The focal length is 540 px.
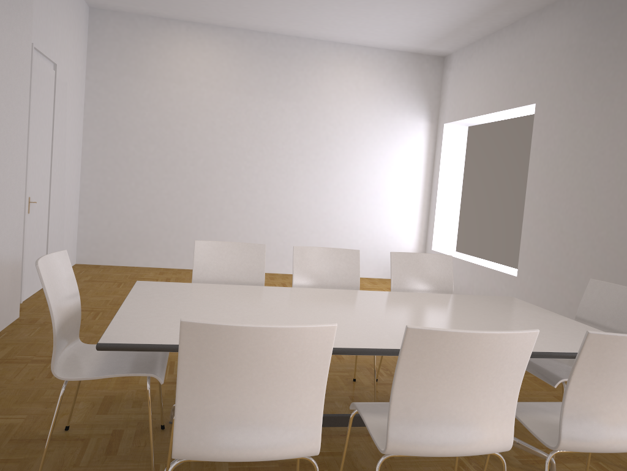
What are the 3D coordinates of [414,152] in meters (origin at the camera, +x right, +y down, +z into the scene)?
(1.57, -1.11, 8.44)

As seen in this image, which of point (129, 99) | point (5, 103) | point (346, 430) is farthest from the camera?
point (129, 99)

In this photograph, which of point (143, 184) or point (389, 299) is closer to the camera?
point (389, 299)

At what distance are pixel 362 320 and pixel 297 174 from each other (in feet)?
18.5

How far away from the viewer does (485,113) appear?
7047mm

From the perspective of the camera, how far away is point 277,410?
5.63 ft

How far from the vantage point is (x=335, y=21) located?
7054mm

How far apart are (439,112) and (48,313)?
616 centimetres

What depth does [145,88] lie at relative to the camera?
7.57 metres

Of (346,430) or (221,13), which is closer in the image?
(346,430)

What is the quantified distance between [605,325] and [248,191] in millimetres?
5651

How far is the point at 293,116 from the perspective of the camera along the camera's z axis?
26.3 feet

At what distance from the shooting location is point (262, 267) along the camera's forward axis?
3.63 m

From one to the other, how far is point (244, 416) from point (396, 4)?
5643 millimetres

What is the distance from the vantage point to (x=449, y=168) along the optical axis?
8.34 meters

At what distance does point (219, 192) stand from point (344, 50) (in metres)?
2.81

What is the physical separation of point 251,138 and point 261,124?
0.82 feet

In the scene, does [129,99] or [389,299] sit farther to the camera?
[129,99]

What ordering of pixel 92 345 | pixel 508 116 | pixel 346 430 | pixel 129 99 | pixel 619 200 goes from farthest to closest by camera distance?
1. pixel 129 99
2. pixel 508 116
3. pixel 619 200
4. pixel 346 430
5. pixel 92 345

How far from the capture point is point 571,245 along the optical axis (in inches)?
207

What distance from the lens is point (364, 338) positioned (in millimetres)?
2295

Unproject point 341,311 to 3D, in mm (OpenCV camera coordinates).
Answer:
(142, 444, 2768)

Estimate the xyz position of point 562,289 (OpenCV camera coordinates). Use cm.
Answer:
(245, 65, 535)
